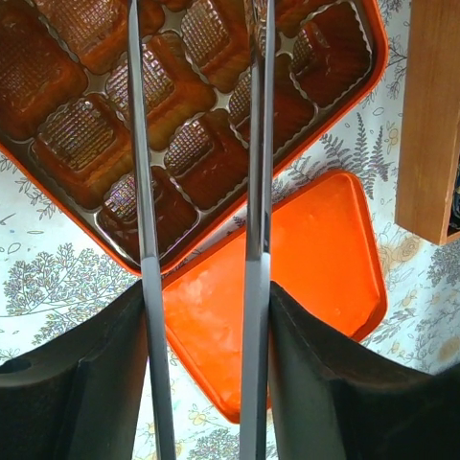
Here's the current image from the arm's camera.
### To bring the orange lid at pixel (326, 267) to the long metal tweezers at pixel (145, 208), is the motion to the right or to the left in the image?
left

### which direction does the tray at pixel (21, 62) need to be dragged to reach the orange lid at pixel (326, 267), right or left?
right

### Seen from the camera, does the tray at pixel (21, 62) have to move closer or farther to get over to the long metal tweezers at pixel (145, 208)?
closer

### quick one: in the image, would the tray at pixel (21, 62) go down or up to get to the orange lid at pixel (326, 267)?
down

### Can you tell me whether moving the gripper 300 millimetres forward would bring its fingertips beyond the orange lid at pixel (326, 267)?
yes

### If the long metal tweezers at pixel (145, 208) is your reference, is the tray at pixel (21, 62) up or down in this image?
up

